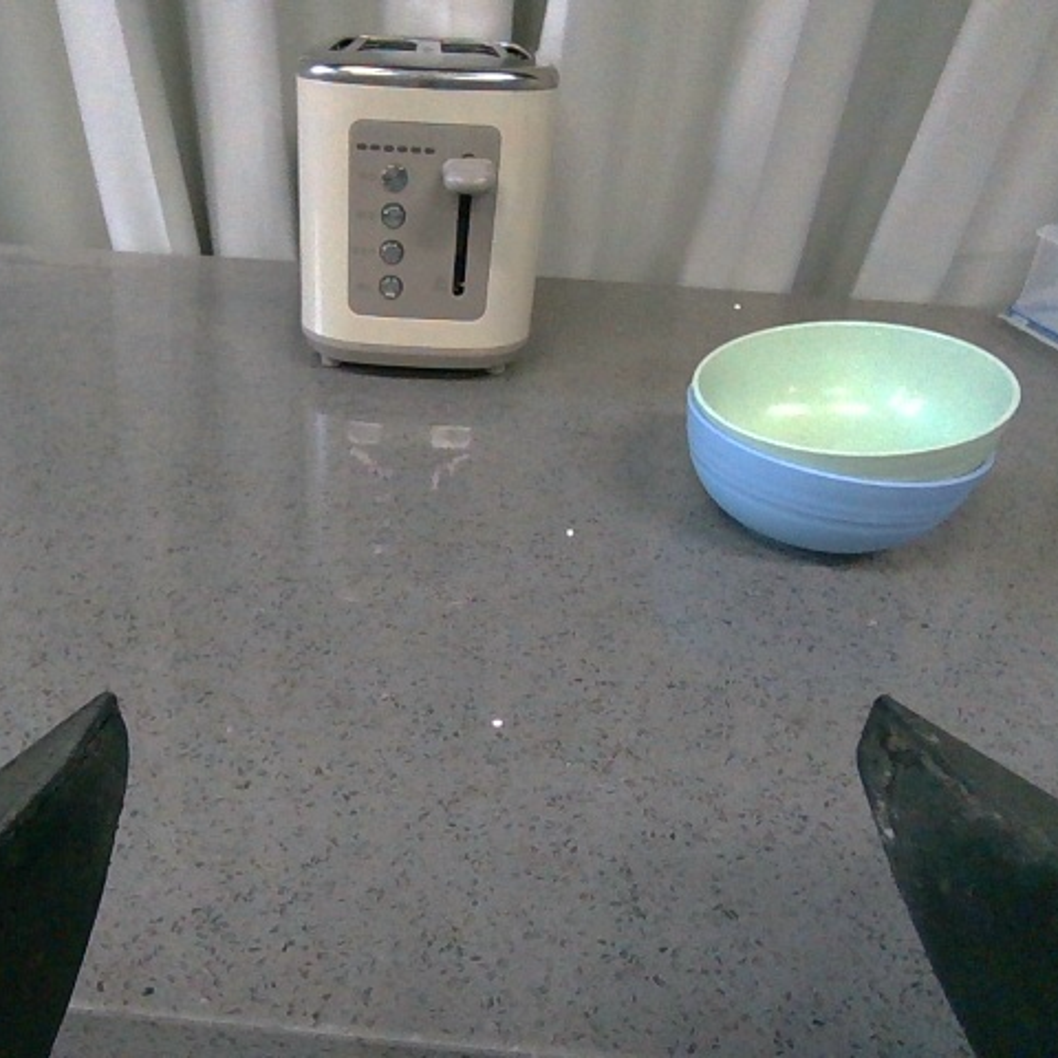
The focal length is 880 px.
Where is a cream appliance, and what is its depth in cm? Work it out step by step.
Pixel: (426, 133)
Edges: (301, 199), (542, 205)
Size in pixels = √((542 - 301)² + (205 - 199)²) = 241 px
Actual size ≈ 14.4 cm
Distance from the camera = focal length · actual size / size in pixels = 880 · 14.4 / 241 = 52.6 cm
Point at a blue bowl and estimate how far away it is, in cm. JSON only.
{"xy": [807, 508], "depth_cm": 37.9}
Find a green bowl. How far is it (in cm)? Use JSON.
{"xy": [884, 402], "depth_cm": 44.3}
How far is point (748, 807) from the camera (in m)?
0.28
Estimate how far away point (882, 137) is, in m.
0.72
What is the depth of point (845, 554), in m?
0.42
